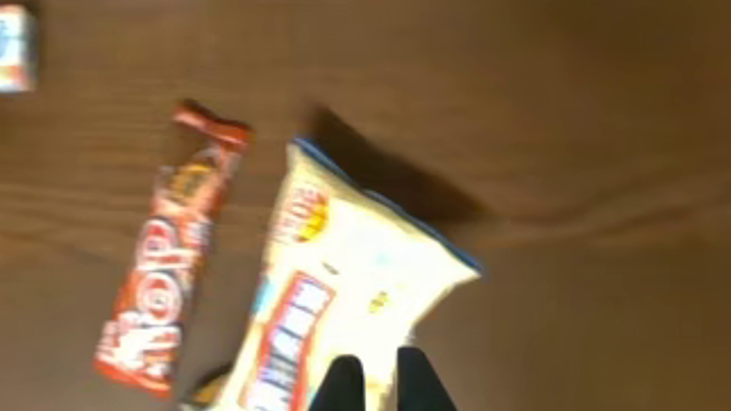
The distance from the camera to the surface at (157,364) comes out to 467 mm.
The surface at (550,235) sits 491 mm from the camera.
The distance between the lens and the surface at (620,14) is 512 mm.
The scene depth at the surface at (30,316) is 484 mm.
